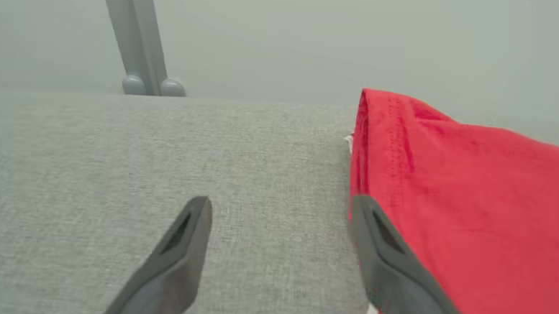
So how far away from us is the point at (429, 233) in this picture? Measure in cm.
15.2 cm
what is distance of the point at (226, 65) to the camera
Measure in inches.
23.2 in
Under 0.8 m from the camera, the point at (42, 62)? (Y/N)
Y
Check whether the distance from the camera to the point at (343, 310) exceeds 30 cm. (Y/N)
N
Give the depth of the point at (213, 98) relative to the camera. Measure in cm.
62.8 cm
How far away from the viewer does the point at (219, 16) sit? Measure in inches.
21.3 in
